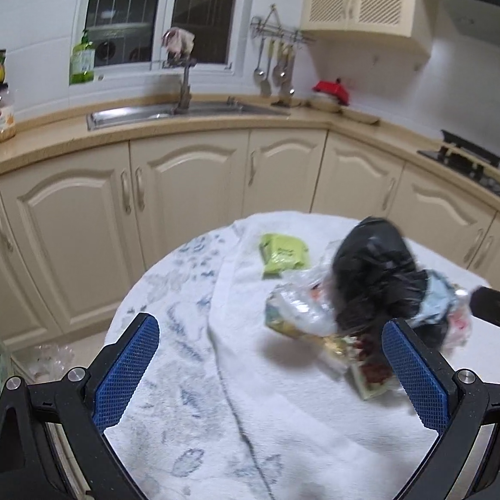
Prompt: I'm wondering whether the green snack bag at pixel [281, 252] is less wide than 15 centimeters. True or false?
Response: true

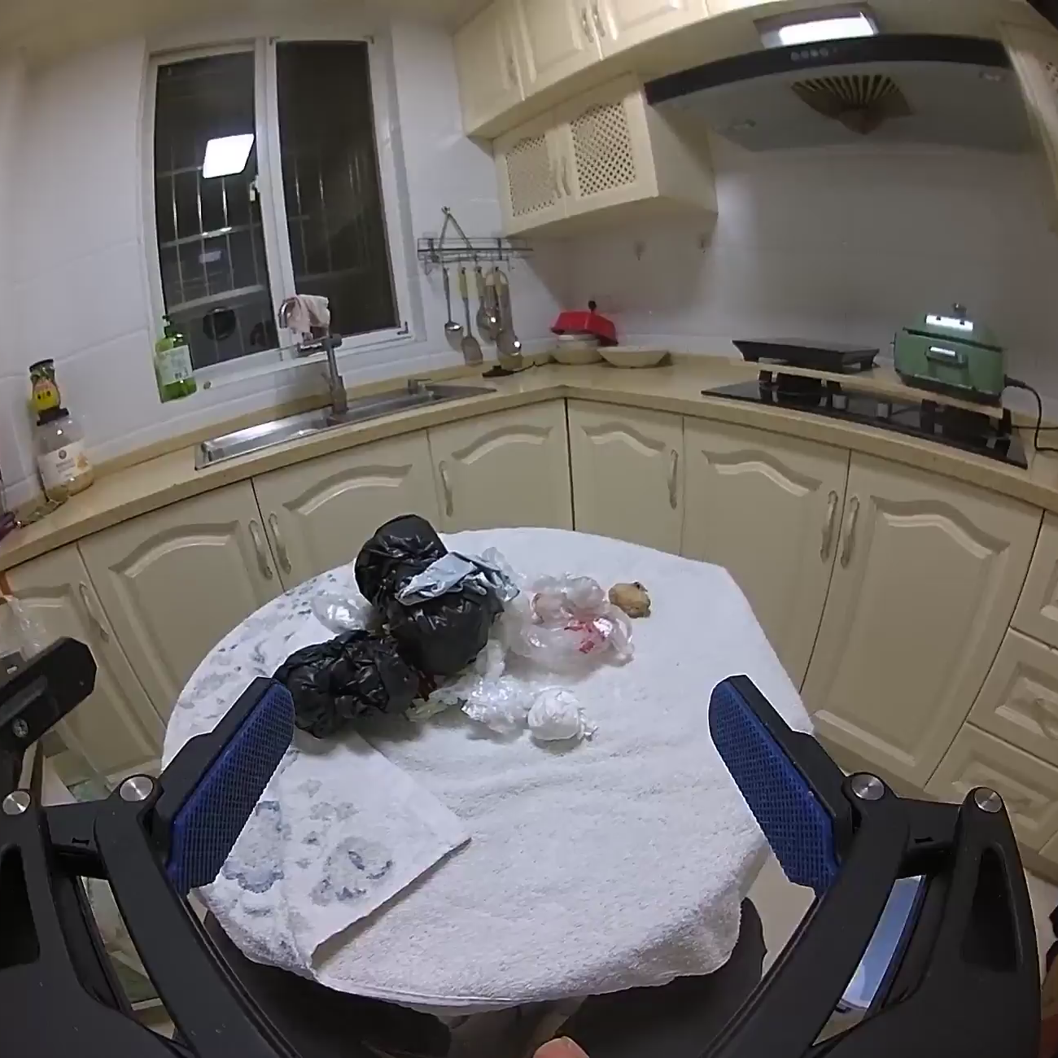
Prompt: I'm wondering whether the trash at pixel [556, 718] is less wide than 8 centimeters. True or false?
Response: true

